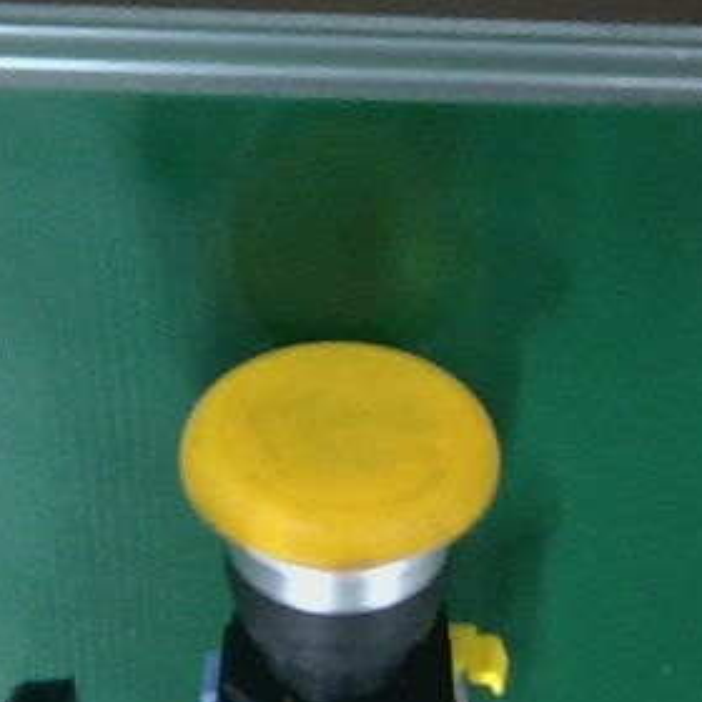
object width the yellow-capped button at pixel 332,455 (cm) ... 4.1
lens-to-yellow-capped button at pixel 332,455 distance (cm) ... 14.4
